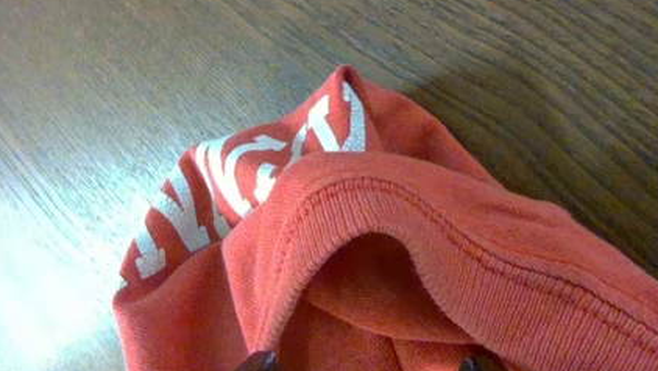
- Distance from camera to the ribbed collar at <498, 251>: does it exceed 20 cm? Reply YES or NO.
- NO
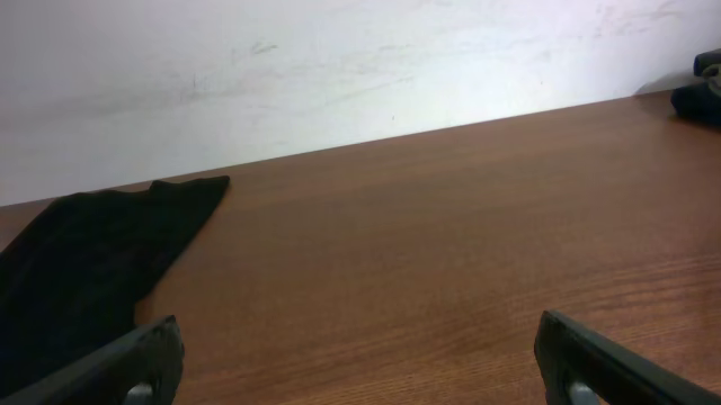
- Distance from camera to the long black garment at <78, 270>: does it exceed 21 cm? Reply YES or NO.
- YES
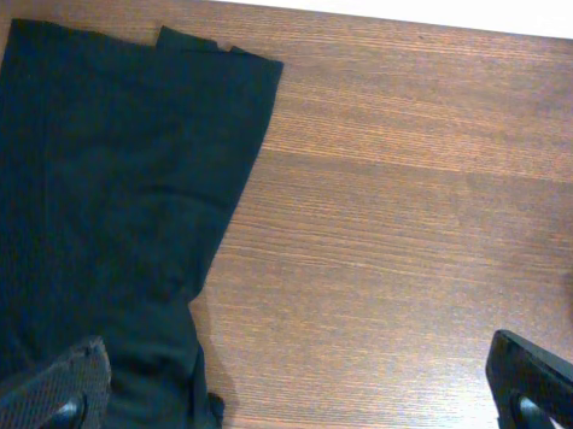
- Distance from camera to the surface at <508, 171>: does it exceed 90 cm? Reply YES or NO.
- NO
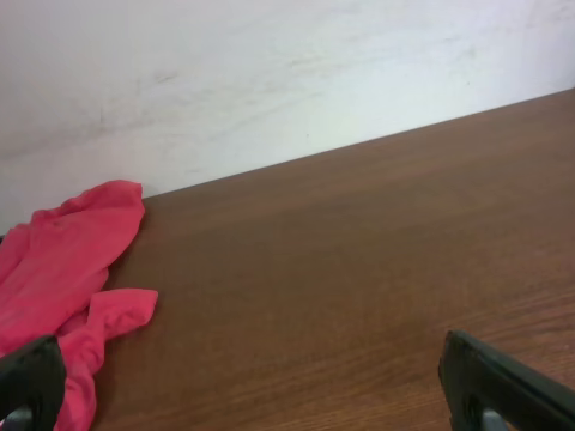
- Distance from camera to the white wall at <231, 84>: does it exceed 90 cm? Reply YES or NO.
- NO
